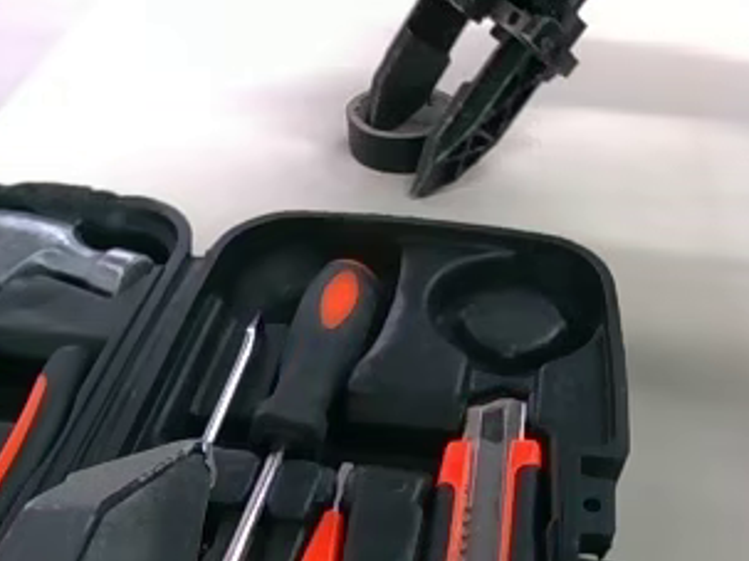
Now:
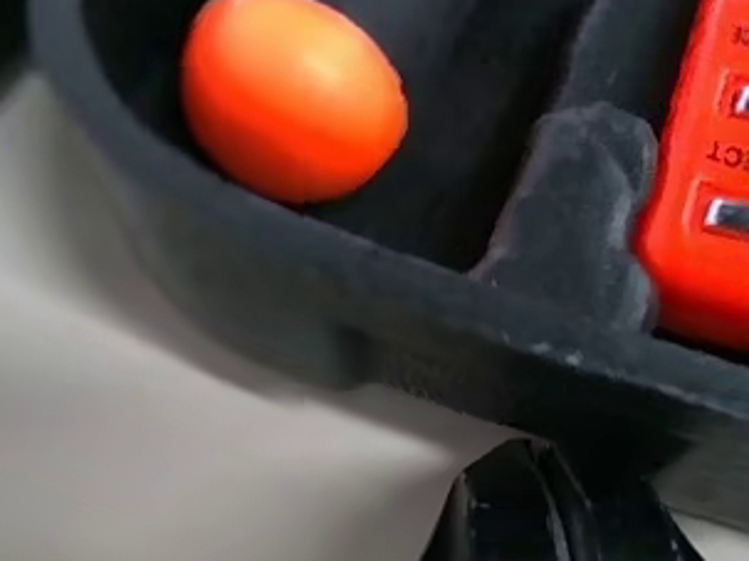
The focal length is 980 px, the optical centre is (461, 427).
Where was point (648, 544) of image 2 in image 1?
on the gripper
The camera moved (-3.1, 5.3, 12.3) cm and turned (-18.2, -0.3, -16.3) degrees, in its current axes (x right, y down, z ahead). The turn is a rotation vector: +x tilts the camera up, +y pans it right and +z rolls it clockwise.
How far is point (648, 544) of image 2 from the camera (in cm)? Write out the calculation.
Same point in image 1: it moves with the camera, so can't triangulate
Depth by eye ≈ 7.2 cm
